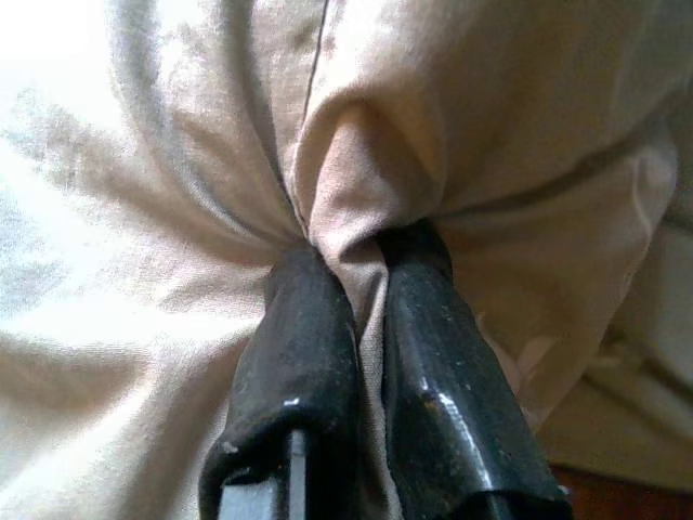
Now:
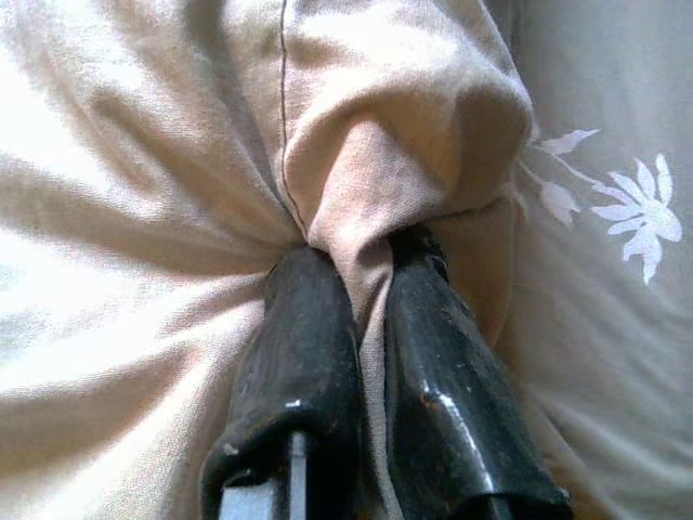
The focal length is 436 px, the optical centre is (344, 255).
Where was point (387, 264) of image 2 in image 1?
moved
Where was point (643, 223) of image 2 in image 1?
out of view
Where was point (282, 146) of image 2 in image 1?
moved
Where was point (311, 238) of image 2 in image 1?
moved
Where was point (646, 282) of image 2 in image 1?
out of view
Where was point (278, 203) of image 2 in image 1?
moved
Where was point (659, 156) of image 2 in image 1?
out of view
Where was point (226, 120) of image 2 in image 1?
moved
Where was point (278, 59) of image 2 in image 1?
moved
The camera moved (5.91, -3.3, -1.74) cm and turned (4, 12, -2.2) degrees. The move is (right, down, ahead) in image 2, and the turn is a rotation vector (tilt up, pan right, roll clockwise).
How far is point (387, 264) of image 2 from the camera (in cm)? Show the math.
Same point in image 1: it moved, so can't triangulate
Estimated depth: about 7.0 cm
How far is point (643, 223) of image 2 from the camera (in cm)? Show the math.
Same point in image 1: out of view, so can't triangulate
Estimated depth: about 20.7 cm
